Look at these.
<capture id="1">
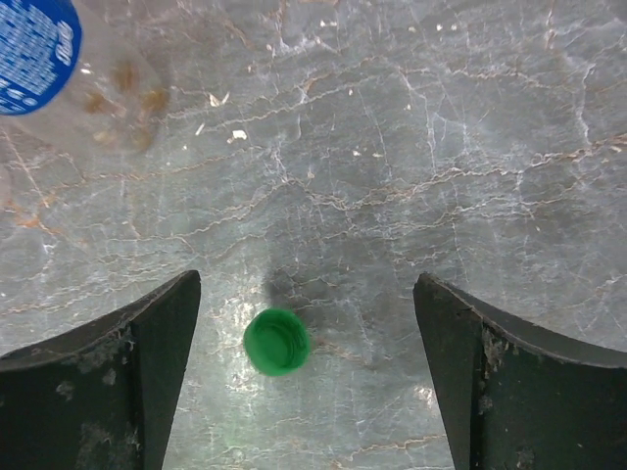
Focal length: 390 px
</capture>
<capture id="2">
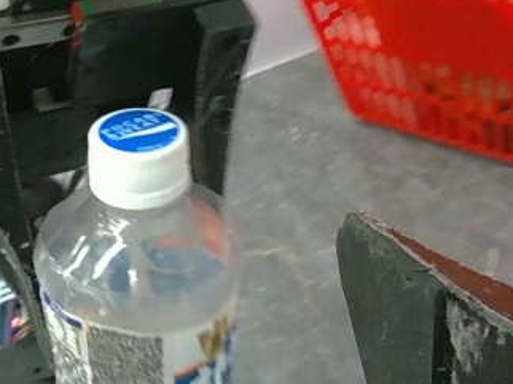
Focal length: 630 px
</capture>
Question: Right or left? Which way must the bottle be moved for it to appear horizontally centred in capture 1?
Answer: right

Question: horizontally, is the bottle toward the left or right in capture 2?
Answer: left

